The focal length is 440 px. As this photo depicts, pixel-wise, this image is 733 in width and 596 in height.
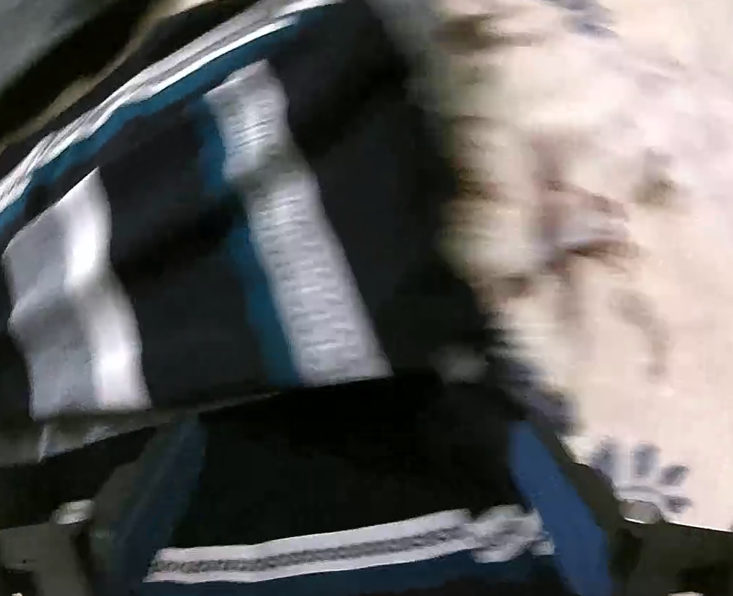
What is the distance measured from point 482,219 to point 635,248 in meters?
0.07

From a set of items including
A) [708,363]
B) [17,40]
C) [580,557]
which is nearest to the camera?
[580,557]

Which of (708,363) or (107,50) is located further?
(107,50)

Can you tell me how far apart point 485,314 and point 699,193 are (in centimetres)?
13.1

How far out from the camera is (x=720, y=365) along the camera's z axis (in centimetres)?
16.2

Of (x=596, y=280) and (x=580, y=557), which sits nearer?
(x=580, y=557)

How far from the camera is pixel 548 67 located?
18.7cm

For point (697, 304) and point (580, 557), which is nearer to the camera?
point (580, 557)

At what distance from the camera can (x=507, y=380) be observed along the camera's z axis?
18.3 cm

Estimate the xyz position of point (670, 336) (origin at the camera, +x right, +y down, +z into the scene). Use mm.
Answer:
(142, 17, 169)

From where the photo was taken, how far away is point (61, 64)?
0.775 ft

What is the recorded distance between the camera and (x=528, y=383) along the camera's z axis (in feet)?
0.59

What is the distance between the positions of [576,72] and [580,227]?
8.3cm

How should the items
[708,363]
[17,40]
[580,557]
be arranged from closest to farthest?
[580,557] < [708,363] < [17,40]

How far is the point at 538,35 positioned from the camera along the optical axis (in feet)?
0.62

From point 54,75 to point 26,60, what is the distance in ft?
0.09

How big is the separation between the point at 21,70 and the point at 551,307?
381 mm

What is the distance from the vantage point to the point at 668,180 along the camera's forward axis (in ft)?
0.57

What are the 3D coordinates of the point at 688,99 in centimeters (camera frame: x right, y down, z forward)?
(17.4, -10.6, 17.2)

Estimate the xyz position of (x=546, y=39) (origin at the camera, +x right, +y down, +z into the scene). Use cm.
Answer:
(9.5, -13.4, 18.7)

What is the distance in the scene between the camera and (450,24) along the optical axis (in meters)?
0.20

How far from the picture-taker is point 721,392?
0.16m

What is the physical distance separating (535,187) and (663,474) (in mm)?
149
